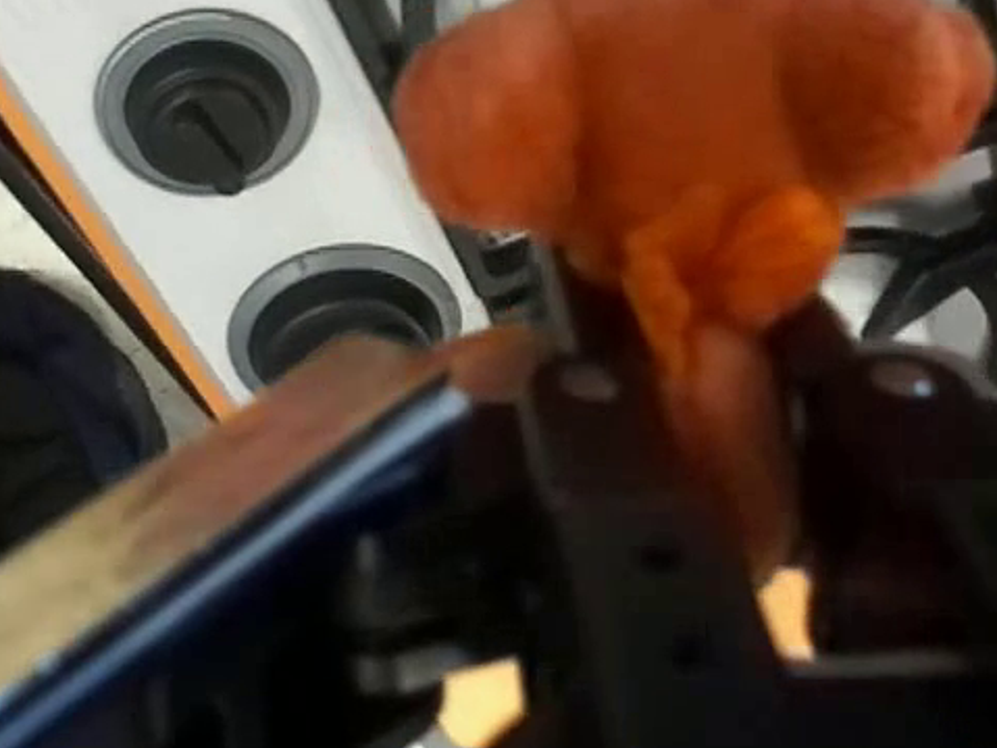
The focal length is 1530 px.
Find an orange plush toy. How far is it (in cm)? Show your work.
Position in the image: (656, 117)
Edges: (399, 83), (823, 273)
Apparent span = √((823 − 399)² + (273 − 83)²) = 465 px
Actual span ≈ 4.6 cm
Distance from the camera = focal length × actual span / apparent span = 1530 × 4.6 / 465 = 15.1 cm
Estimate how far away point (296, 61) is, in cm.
33.8
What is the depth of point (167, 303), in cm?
38.6
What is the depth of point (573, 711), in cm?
9.0
